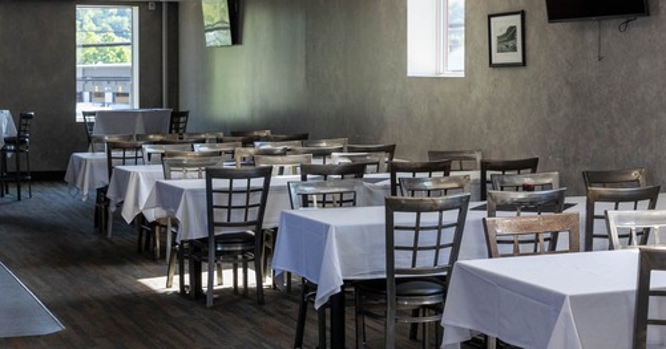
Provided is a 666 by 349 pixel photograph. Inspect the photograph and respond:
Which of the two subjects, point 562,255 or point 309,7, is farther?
point 309,7

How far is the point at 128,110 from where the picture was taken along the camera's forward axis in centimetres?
1752

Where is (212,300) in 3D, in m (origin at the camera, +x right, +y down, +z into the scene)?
(-0.81, 0.85, 7.81)

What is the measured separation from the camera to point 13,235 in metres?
11.7

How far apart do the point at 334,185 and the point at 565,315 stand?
3.24 metres

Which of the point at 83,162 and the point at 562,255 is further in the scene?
the point at 83,162

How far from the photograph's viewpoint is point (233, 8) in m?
16.2

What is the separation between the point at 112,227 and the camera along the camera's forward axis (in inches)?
463

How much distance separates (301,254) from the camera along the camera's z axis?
6.33 meters

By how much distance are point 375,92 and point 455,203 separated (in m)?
6.61

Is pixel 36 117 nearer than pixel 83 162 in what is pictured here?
No

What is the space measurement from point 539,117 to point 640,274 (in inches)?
229

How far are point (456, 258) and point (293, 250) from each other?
0.98 m

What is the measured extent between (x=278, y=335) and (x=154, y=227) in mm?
3409

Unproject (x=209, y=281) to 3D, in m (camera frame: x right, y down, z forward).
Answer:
(-0.82, 0.72, 7.75)

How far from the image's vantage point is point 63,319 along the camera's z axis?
7513mm

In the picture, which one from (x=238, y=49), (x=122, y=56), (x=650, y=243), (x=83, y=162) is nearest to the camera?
(x=650, y=243)

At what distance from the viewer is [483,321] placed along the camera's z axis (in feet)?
14.8

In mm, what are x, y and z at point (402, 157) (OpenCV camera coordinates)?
(705, -177, 11852)

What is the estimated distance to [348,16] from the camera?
12.9 m

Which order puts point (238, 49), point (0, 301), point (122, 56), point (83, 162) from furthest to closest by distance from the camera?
1. point (122, 56)
2. point (238, 49)
3. point (83, 162)
4. point (0, 301)

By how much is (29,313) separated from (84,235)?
4054 mm

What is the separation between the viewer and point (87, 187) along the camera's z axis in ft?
38.6
